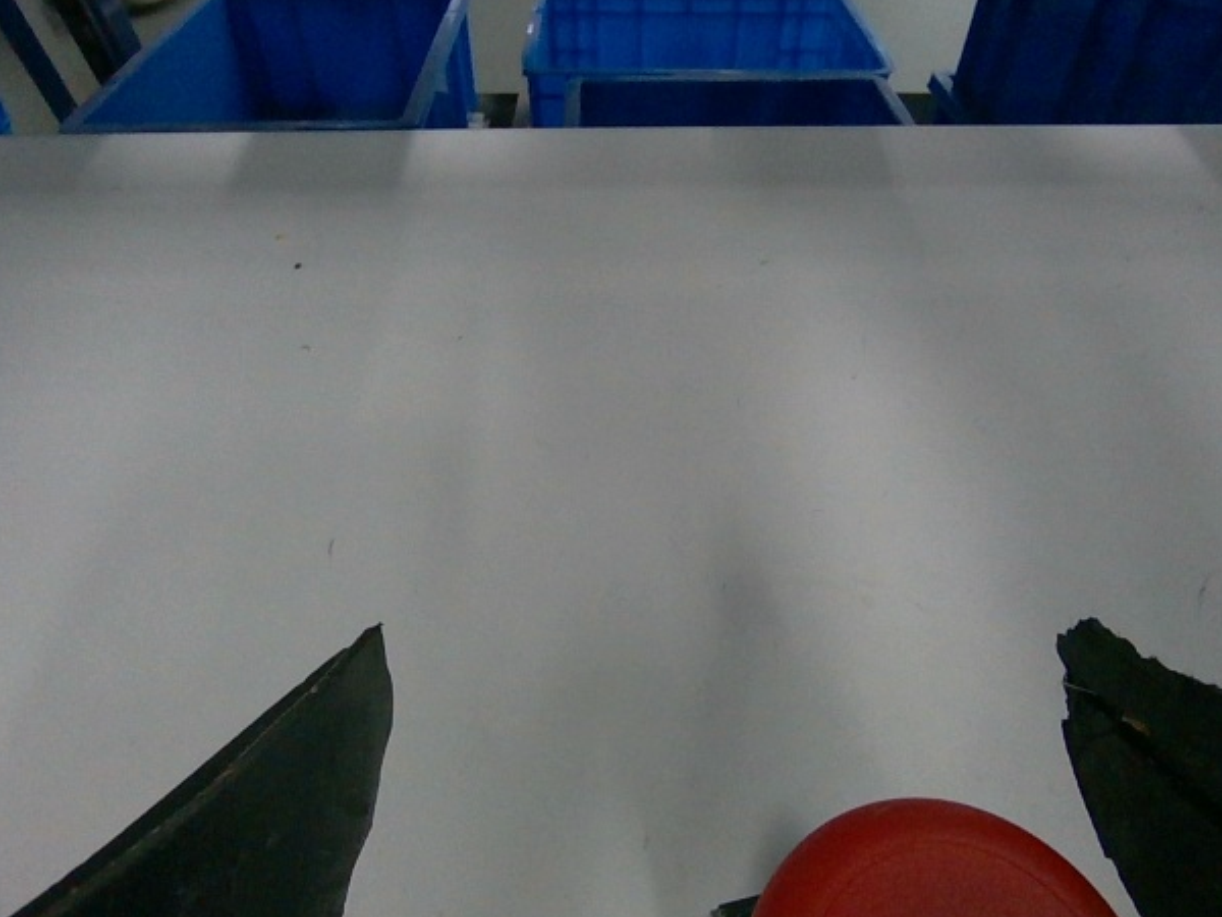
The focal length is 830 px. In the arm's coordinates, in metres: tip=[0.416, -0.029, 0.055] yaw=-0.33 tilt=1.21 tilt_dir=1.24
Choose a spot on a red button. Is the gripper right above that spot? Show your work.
Red button: pixel (935, 891)
Spot straight below the gripper: (696, 832)
Gap right in the picture ≈ 0.022 m
Gap up in the picture ≈ -0.023 m
Picture right, in the arm's axes = (cos(yaw), sin(yaw)) = (cos(-0.33), sin(-0.33)) = (0.946, -0.324)
Picture up, in the arm's axes = (-sin(yaw), cos(yaw)) = (0.324, 0.946)
Move = gap right × picture right + gap up × picture up = 0.022 × (0.946, -0.324) + (-0.023) × (0.324, 0.946) = (0.013, -0.029) m
New position = tip + move = (0.416, -0.029) + (0.013, -0.029) = (0.429, -0.058) m
Length of the move = √(0.013² + (-0.029)²) = 0.032 m
Lined up (within 0.02 m)? 0.032 ≥ 0.02, so no
